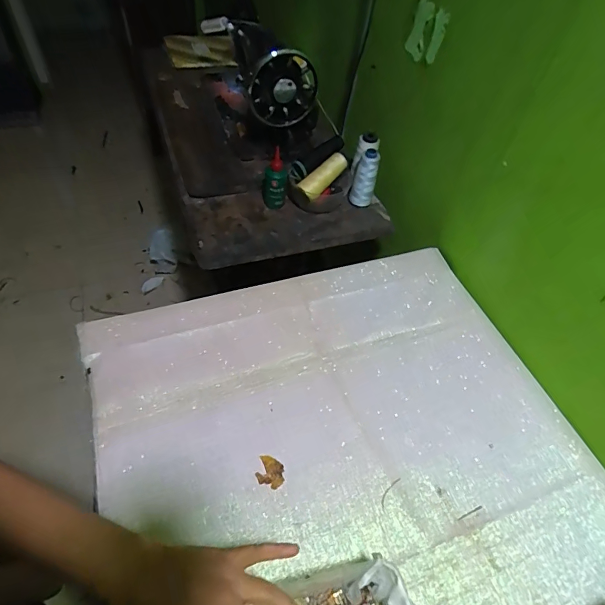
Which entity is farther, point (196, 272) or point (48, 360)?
point (196, 272)

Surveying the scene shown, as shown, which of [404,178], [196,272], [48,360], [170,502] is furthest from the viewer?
[196,272]

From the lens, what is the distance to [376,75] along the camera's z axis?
2.662 ft

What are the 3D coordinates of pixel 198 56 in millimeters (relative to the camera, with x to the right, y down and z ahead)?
(-262, -622, 1042)

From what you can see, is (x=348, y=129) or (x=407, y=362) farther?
(x=348, y=129)

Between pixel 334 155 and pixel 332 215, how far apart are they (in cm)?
11.1

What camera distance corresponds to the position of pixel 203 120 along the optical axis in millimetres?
971

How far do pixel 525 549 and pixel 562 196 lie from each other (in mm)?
420

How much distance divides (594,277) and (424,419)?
0.894 ft

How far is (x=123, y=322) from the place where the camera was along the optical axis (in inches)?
23.81

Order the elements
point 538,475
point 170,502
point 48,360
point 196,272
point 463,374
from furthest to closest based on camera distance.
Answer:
1. point 196,272
2. point 48,360
3. point 463,374
4. point 538,475
5. point 170,502

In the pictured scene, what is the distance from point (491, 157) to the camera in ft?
1.920

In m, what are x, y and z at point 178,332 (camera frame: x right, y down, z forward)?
(-0.182, 0.044, 0.606)

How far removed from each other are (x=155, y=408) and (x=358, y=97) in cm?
69.9

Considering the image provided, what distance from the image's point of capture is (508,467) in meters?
0.525

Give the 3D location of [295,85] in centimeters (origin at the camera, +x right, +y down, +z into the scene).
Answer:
(-1.2, -38.1, 72.3)

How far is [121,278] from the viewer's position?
155.7cm

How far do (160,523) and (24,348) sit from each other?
1.133 meters

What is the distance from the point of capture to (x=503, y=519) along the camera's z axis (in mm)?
487

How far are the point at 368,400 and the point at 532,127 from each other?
1.337ft

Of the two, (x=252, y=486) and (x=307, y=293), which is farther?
(x=307, y=293)

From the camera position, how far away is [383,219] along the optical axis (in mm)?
791

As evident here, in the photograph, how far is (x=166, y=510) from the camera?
1.523 ft
